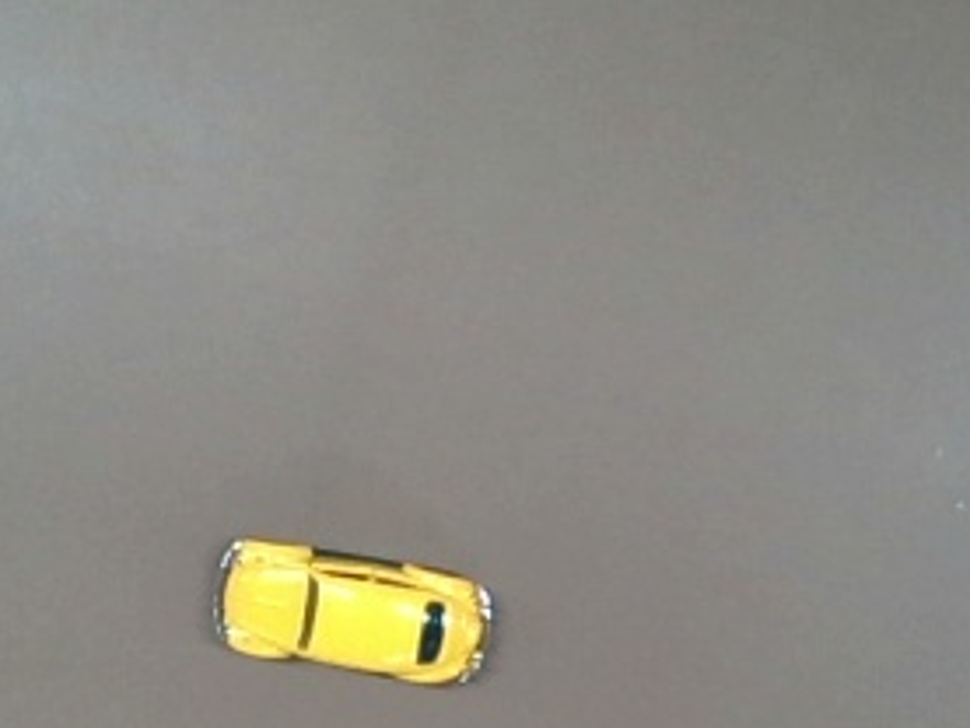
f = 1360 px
Input: Give the true size of the yellow beetle car along its longest axis.
1. 5.2 cm
2. 11.1 cm
Output: 2
Input: Set the gripper width for the yellow beetle car: how wide is it?
1. 12.0 cm
2. 19.5 cm
3. 4.5 cm
4. 7.4 cm
Output: 3
